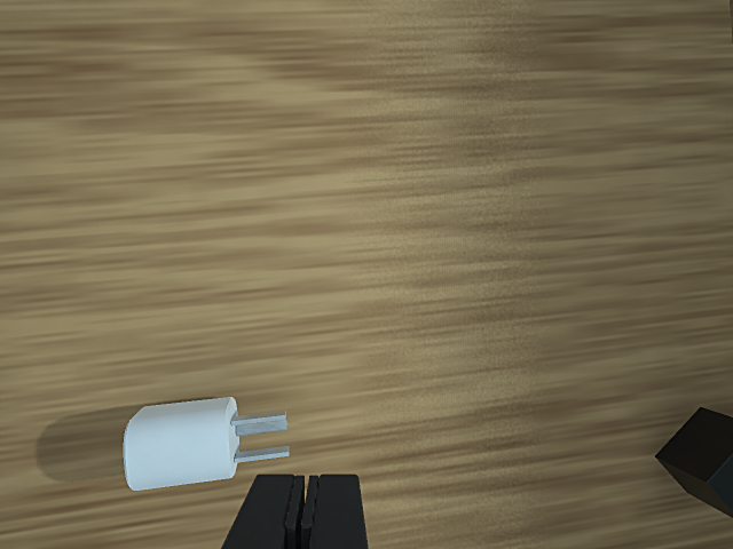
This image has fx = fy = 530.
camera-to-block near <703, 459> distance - 8.3 inches
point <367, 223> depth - 8.3 inches
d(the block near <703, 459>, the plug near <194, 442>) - 7.6 inches
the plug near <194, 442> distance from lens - 6.7 inches
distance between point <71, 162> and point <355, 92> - 4.3 inches
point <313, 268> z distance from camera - 8.2 inches
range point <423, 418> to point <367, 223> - 3.2 inches
